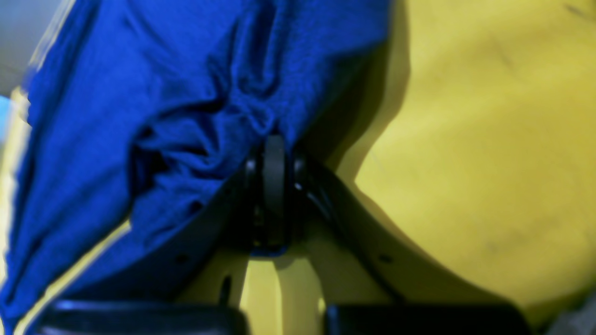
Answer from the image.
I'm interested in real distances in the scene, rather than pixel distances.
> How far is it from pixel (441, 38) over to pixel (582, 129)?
0.058 m
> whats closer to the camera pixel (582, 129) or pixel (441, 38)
pixel (582, 129)
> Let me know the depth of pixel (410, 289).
0.050 m
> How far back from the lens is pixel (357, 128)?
0.114 m
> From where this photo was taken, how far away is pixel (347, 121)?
0.113 m
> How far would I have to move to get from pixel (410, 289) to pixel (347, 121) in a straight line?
0.077 m
